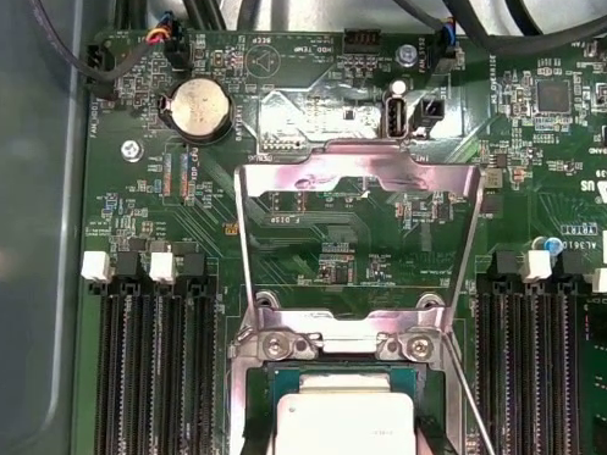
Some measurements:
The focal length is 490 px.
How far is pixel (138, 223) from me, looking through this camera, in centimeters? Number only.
16.6
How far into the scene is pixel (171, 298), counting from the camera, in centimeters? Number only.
15.7
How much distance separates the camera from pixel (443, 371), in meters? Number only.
0.157
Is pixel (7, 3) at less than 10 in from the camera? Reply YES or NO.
YES
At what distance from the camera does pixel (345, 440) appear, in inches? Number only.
5.7
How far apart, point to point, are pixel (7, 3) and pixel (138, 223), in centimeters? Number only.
7.2
